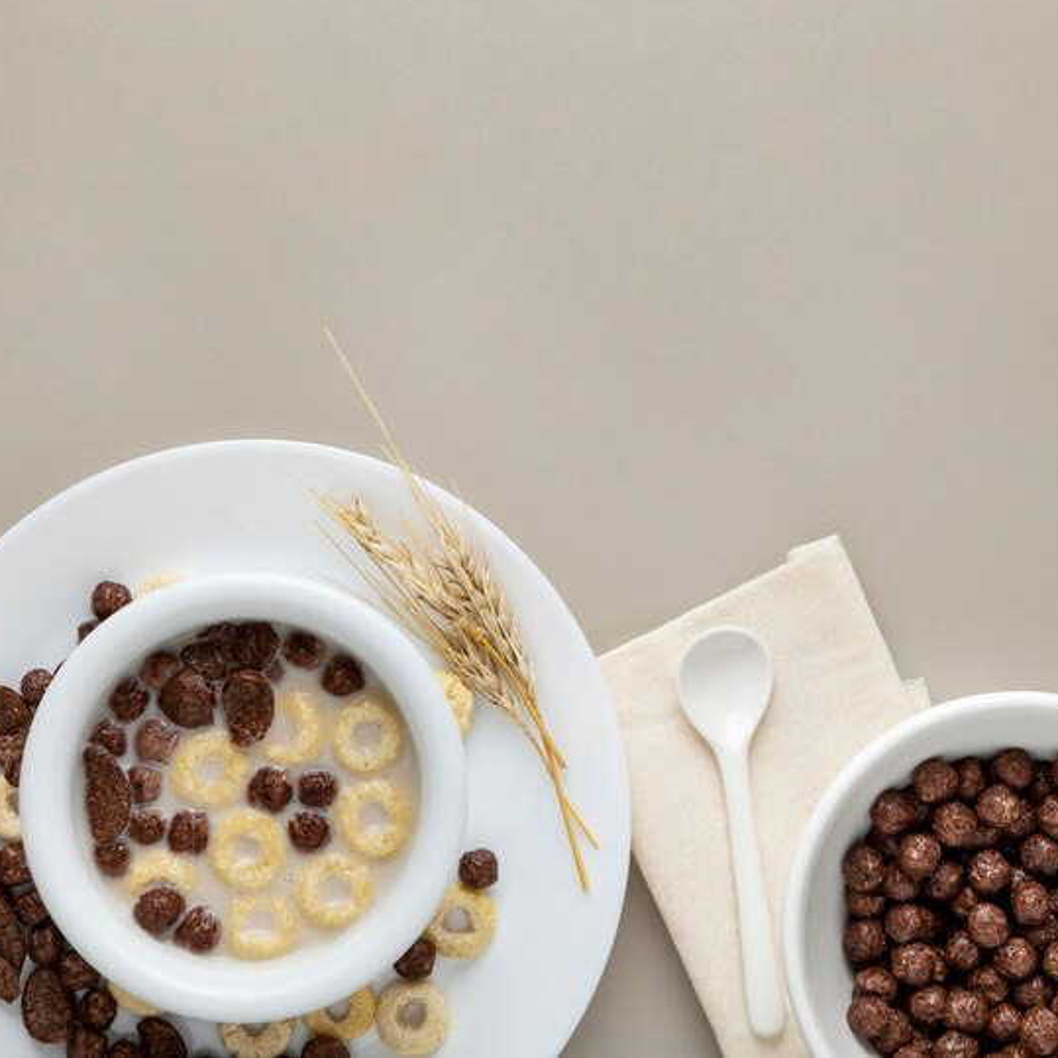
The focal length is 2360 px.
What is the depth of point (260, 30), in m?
0.749
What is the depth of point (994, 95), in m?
0.753
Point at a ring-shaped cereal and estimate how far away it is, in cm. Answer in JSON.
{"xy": [250, 862], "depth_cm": 66.9}
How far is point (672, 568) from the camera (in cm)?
73.9
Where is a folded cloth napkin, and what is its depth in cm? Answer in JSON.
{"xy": [786, 758], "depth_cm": 72.0}
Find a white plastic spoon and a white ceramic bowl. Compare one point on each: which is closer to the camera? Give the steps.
White plastic spoon: at (731, 729), depth ~ 71.7 cm
White ceramic bowl: at (110, 911), depth ~ 65.1 cm
Comparison: 65.1 < 71.7
Closer to the camera: white ceramic bowl
